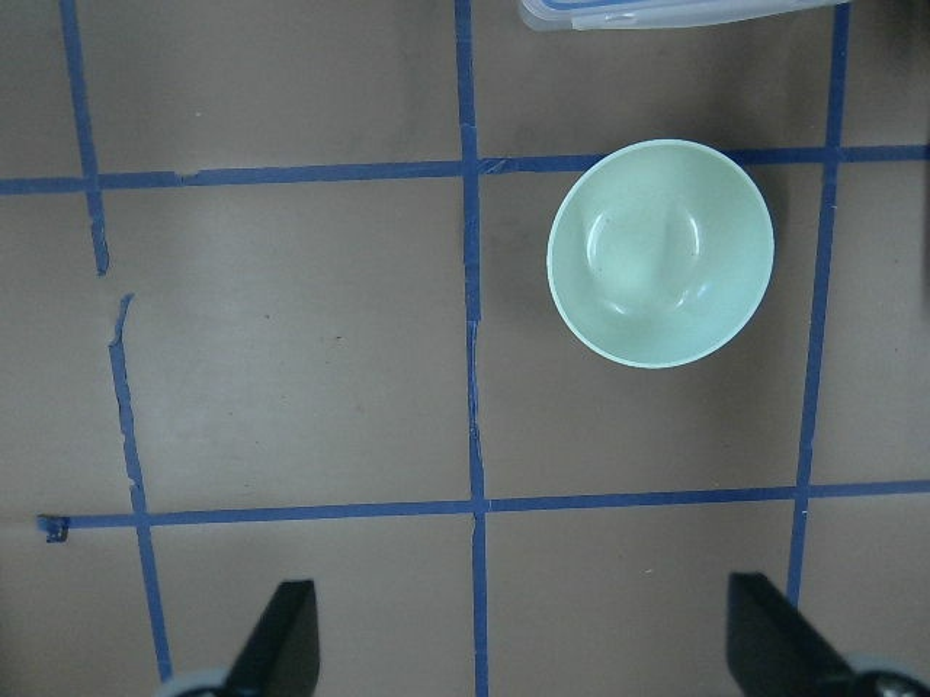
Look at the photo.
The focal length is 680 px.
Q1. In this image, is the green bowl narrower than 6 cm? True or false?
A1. false

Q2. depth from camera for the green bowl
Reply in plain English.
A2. Somewhere near 44.8 cm.

